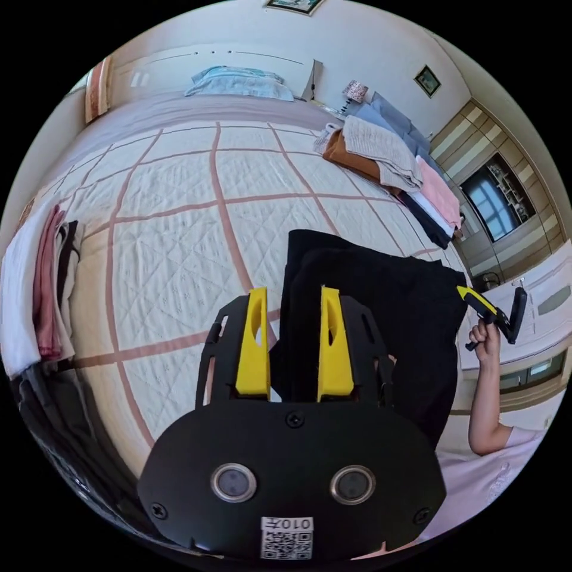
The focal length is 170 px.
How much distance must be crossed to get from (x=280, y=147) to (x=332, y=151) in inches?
6.32

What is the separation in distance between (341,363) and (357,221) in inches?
13.43

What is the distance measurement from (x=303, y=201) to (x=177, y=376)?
0.338 meters

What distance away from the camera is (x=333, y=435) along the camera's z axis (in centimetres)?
4.1

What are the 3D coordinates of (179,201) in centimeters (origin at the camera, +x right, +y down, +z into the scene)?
(-17.4, -14.5, 21.3)

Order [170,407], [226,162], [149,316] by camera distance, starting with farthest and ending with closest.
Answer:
1. [226,162]
2. [149,316]
3. [170,407]

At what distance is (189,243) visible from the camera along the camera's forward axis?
197mm

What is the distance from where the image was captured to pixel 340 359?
72mm

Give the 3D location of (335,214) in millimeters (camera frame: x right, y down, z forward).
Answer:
(98, -155, 309)

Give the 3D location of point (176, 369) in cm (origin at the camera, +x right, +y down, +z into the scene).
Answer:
(-11.8, 8.3, 14.5)

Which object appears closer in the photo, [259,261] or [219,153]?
[259,261]

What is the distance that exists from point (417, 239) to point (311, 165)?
395 millimetres

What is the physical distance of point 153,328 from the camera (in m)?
0.150

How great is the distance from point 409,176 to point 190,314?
2.216 feet

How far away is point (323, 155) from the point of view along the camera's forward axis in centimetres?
40.1

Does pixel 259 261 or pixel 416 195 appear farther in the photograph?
pixel 416 195

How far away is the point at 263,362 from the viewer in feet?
0.235

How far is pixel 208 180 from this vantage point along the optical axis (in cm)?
24.4

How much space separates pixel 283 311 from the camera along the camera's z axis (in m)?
0.197

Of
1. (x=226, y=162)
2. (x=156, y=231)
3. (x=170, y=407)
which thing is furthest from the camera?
(x=226, y=162)

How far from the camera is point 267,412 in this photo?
0.048 m

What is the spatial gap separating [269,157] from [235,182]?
0.147 m

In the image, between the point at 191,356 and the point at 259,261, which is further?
the point at 259,261
